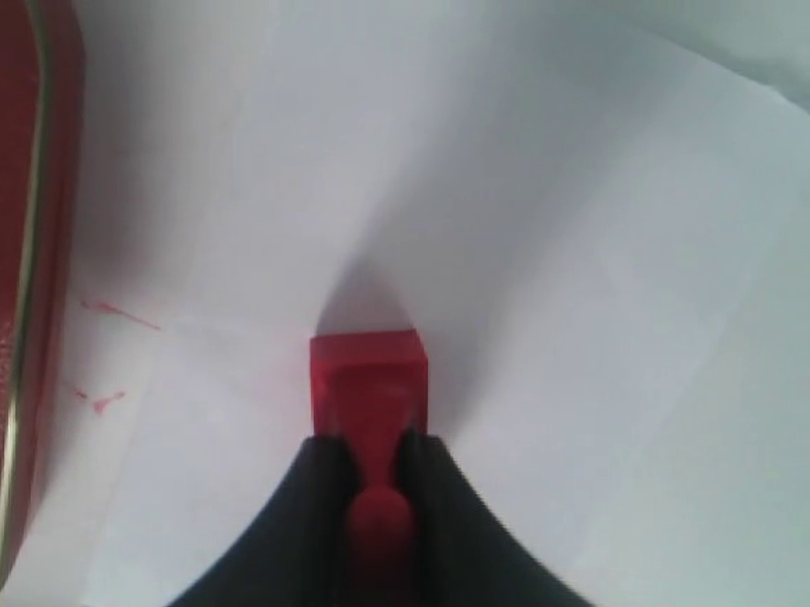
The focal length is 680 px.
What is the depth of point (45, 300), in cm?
10.5
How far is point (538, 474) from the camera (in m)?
0.136
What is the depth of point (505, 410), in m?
0.131
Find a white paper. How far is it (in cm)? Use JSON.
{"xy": [529, 181], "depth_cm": 11.7}
